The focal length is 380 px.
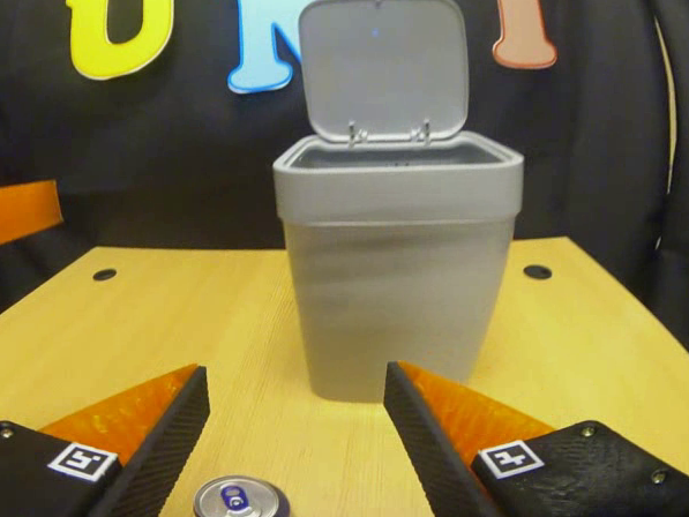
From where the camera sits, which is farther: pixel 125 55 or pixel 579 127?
pixel 579 127

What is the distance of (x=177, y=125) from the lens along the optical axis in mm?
594

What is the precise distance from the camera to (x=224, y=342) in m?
0.471

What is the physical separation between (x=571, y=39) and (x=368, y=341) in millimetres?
742

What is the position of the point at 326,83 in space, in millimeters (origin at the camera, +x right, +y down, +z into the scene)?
(-16, -225, 375)

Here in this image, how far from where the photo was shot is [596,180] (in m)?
0.645

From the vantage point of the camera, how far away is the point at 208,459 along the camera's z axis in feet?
0.964

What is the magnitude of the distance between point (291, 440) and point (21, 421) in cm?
33.4

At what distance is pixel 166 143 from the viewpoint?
613 millimetres

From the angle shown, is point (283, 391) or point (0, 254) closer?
point (283, 391)

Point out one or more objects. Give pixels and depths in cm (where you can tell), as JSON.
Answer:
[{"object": "grey bin", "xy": [397, 272], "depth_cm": 28.5}, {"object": "wooden desk", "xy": [593, 342], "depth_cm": 40.5}, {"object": "pop can", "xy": [245, 509]}]

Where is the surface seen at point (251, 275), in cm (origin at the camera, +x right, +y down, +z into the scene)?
(-16.8, 3.7, 65.0)

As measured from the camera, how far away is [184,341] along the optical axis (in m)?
0.468

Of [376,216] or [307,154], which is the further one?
[307,154]

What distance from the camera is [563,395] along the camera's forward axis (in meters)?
0.340

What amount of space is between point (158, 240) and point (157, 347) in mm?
364

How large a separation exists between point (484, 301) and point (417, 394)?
196 millimetres

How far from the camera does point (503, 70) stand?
0.550m
